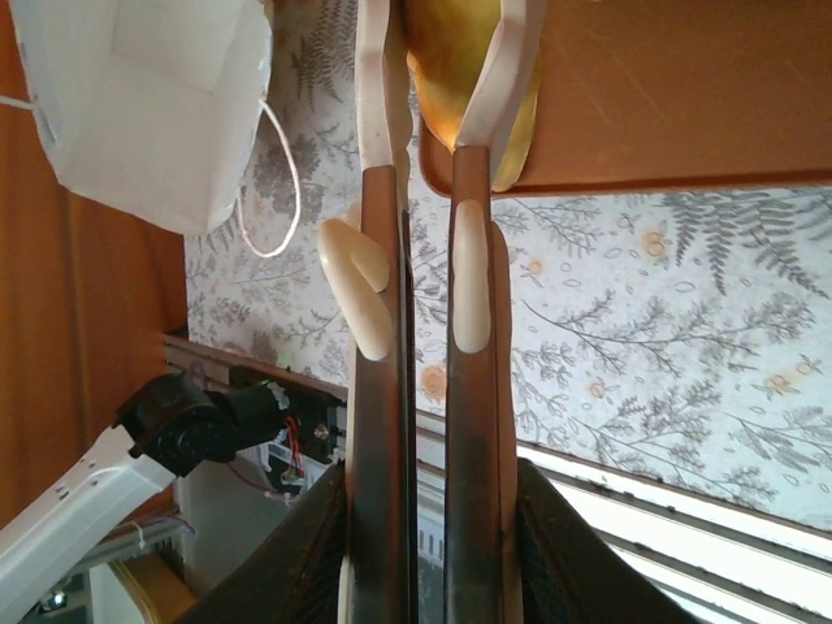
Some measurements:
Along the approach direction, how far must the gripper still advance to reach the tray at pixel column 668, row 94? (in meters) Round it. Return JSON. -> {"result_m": 0.22}
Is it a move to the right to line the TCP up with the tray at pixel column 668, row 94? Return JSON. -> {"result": true}
